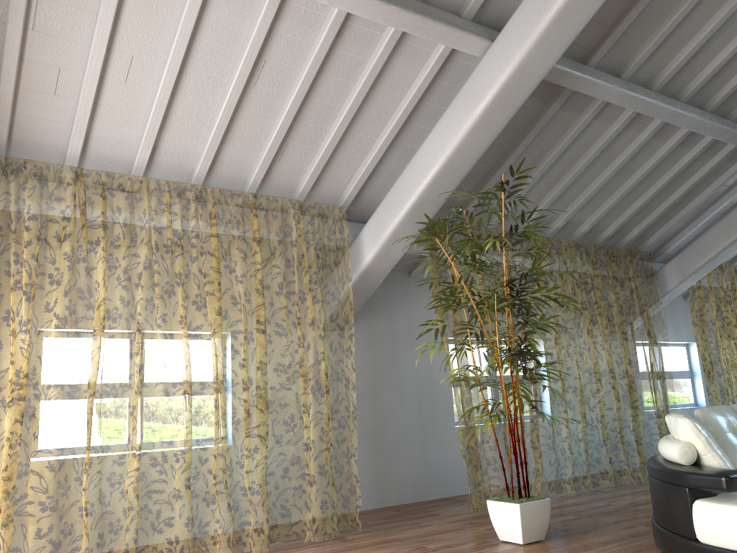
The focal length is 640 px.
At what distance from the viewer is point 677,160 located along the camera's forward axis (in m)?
6.51

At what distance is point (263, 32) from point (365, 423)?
12.0 ft

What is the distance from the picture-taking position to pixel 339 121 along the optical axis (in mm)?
4665

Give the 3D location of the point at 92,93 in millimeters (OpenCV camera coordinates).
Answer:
(-1679, -1114, 3883)

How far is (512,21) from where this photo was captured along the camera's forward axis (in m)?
4.06

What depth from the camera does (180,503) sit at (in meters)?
10.1

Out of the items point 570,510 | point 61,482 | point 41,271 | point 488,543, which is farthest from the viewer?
point 41,271

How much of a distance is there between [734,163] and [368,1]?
5.08m

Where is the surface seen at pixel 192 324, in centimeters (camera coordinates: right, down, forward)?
(-305, 83, 1106)

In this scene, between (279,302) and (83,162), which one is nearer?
(83,162)

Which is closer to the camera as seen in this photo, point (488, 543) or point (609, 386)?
point (488, 543)

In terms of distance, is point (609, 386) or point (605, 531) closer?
point (605, 531)

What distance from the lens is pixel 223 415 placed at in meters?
19.9

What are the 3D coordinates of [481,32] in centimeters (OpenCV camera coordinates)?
(74, -161, 422)

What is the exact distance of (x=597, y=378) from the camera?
1381 centimetres

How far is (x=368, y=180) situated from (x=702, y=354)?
15035 millimetres

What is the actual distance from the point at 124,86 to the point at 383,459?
396cm

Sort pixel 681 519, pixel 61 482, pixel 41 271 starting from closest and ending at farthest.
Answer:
pixel 681 519 < pixel 61 482 < pixel 41 271

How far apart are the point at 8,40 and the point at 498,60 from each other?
2888 mm

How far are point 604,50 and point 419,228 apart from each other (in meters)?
1.95

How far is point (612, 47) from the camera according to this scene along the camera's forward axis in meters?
4.96

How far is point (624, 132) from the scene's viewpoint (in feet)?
19.3

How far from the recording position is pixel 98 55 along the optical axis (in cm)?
370
